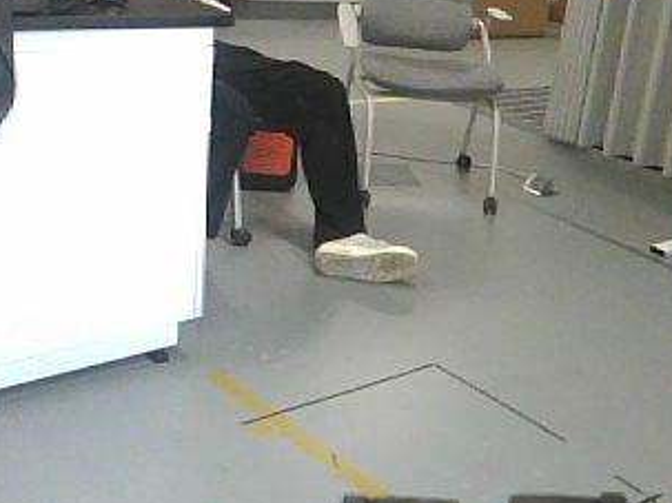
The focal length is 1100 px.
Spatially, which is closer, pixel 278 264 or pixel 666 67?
pixel 278 264

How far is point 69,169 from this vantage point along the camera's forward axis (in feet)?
7.18

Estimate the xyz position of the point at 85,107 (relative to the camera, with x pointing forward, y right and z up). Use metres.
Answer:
(2.160, -0.464, 0.270)

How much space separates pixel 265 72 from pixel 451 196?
1046 millimetres

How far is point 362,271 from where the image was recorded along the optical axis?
3.03 metres

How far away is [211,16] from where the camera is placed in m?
2.26

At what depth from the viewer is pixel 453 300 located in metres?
2.98

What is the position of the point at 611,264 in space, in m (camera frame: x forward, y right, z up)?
(3.344, 0.852, -0.040)

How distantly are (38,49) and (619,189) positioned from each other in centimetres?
261.0

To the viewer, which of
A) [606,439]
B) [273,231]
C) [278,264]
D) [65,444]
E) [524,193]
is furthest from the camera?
[524,193]

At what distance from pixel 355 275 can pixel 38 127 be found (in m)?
1.14

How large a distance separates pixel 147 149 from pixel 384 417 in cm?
73.6

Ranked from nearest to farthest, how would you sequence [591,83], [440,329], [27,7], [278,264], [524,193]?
[27,7] < [440,329] < [278,264] < [524,193] < [591,83]

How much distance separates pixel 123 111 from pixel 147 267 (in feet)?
1.14

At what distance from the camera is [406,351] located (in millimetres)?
2648

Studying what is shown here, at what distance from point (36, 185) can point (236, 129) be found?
0.65 meters

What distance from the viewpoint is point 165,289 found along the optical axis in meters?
2.43

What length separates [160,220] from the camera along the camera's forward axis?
7.764ft

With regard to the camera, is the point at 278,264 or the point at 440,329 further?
the point at 278,264

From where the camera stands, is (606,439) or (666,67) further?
(666,67)

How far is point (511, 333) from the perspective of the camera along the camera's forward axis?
2792 millimetres

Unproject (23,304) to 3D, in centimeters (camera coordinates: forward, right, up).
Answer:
(223.8, -59.9, -10.5)

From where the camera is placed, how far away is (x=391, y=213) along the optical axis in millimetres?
3613
